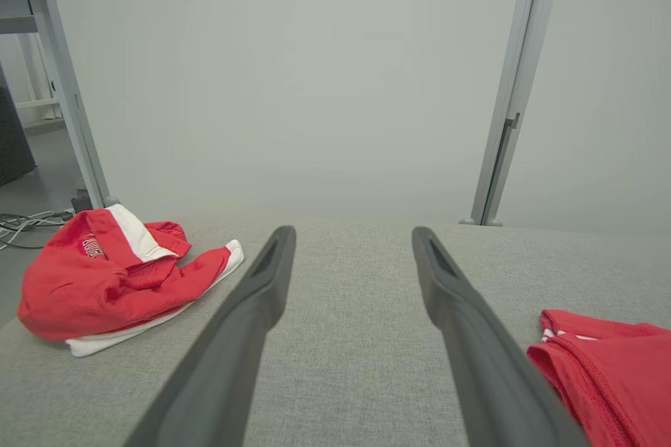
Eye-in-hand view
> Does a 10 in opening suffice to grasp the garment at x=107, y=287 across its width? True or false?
True
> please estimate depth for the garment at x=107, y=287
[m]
Maybe 0.244 m.
